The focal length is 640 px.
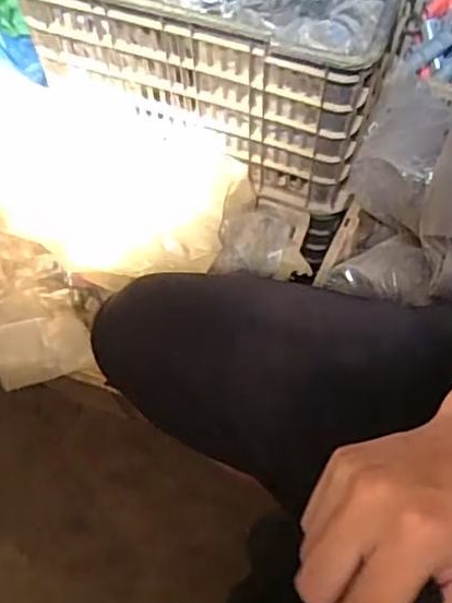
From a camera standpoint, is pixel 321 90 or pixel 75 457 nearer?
pixel 321 90

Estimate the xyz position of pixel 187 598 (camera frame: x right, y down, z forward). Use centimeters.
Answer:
(-5.5, 43.0, 92.8)

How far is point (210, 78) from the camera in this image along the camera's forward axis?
0.772 meters

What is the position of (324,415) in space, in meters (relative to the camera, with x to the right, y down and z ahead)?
(0.075, 0.086, 0.482)

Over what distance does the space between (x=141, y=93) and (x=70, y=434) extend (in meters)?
0.528

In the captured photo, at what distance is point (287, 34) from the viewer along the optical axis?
884 mm

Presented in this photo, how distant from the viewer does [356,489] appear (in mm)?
270

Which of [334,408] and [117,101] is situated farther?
[117,101]

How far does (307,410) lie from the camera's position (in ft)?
1.585

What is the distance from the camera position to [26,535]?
0.948 m

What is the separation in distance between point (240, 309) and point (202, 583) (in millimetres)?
600

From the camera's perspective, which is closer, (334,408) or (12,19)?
(334,408)

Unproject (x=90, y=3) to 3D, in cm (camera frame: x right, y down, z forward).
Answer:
(-15.1, -33.3, 73.3)

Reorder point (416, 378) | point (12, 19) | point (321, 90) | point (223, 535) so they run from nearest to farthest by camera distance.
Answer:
point (416, 378)
point (321, 90)
point (223, 535)
point (12, 19)

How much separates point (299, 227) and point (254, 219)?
107 mm

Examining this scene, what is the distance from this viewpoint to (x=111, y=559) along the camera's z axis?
936mm

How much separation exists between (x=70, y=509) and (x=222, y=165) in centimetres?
55.2

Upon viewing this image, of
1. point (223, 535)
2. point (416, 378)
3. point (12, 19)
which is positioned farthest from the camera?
point (12, 19)

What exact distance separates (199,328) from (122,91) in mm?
466

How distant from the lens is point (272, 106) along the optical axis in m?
0.776

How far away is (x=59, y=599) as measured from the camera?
0.915 m

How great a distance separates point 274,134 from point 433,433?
58.6 centimetres

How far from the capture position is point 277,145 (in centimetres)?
83.3
